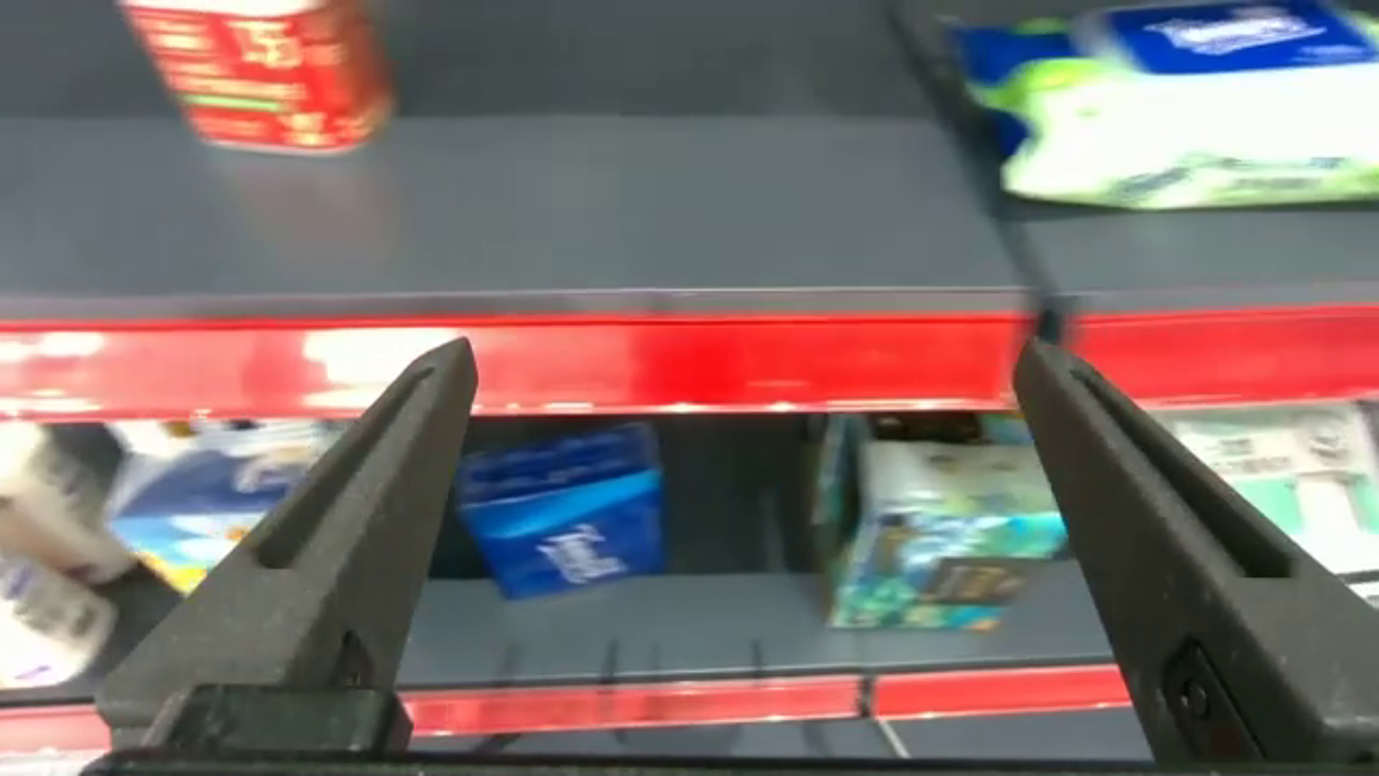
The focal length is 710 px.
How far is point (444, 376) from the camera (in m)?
0.114
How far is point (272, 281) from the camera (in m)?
0.270
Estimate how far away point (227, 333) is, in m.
0.263
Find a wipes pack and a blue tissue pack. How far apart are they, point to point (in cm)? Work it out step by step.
Wipes pack: pixel (1194, 104), depth: about 27.7 cm
Blue tissue pack: pixel (556, 503), depth: about 49.3 cm
Gap across the image: about 34.7 cm
Depth gap = 49.3 - 27.7 = 21.6 cm
Straight-line distance = sqrt(gap across the image^2 + depth gap^2) = sqrt(34.7^2 + 21.6^2) = 40.9 cm
